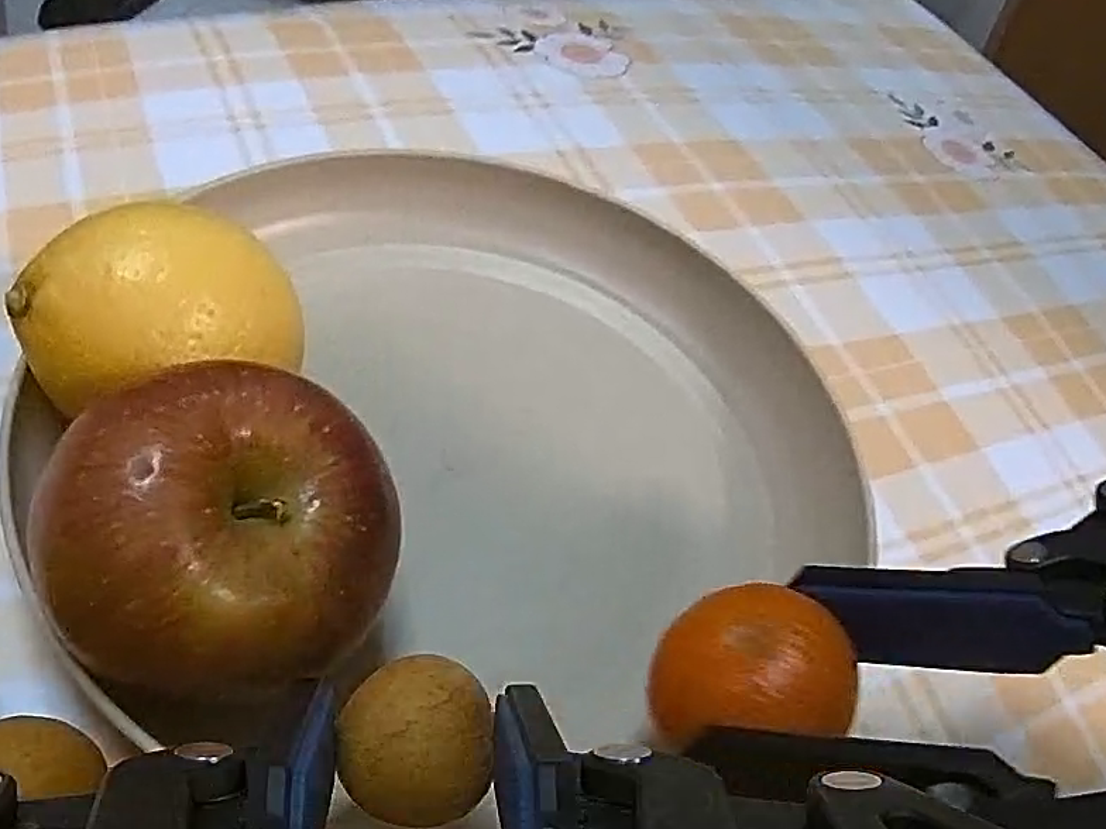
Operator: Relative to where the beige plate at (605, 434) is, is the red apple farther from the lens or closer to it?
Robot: closer
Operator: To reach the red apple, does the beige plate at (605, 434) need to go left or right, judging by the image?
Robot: left
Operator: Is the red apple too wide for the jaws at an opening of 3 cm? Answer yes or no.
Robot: yes
